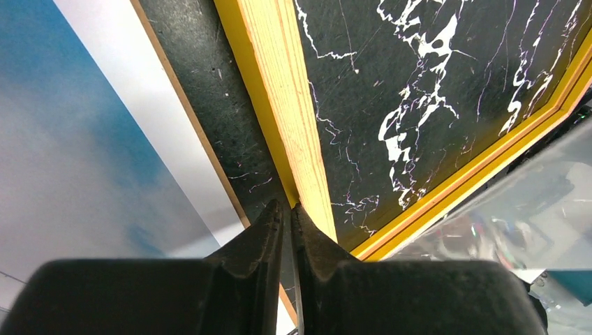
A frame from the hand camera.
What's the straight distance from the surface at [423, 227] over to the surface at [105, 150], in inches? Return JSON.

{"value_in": 10.6}

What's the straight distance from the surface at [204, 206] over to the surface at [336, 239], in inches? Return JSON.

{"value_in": 5.2}

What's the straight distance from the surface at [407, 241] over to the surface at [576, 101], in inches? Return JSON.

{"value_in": 9.5}

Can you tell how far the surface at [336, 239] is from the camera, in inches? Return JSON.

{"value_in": 9.2}

